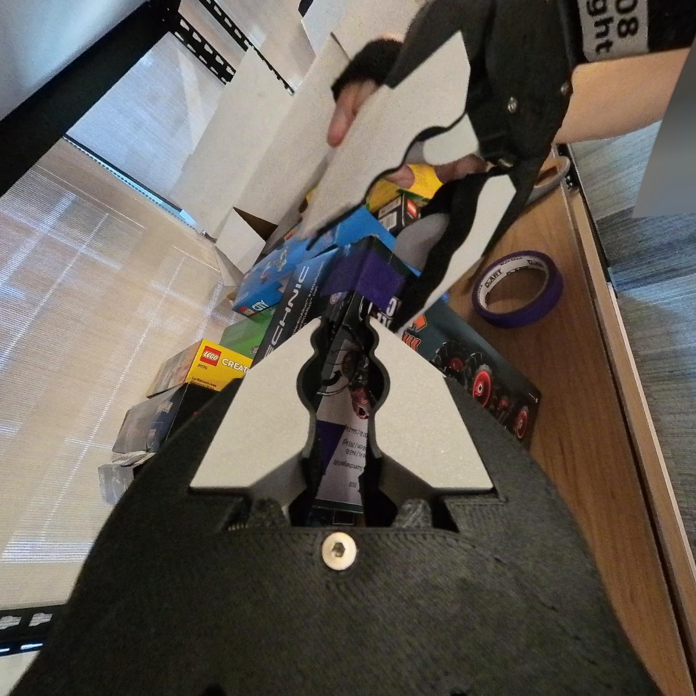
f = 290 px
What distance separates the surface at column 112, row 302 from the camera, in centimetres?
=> 54.1 centimetres
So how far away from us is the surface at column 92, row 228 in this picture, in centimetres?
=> 53.8 centimetres
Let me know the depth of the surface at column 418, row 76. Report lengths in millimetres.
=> 113 millimetres
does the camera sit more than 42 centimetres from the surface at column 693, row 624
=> Nope
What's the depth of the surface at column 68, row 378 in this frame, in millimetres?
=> 471 millimetres
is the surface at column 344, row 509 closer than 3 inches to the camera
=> Nope
